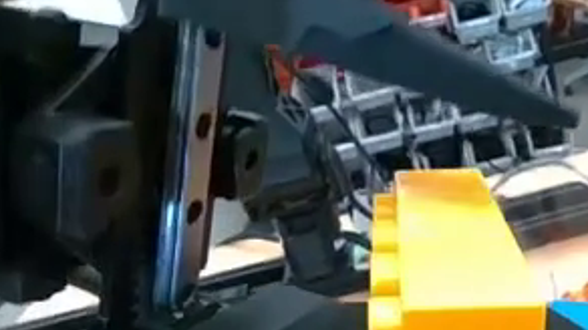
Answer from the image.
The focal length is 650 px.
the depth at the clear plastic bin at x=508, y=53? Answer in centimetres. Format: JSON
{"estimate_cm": 205.6}
